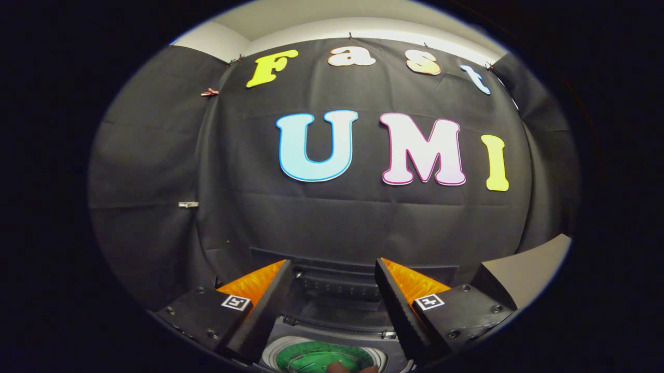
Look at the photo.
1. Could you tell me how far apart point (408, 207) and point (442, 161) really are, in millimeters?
It's about 254 mm.
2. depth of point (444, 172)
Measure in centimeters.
56.1 cm.
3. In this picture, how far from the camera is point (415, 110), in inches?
Roughly 22.4 in.
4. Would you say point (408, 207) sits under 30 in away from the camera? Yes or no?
yes
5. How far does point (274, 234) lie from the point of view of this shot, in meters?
It's about 0.642 m away.
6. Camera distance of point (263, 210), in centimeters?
Roughly 64.7 cm from the viewpoint.
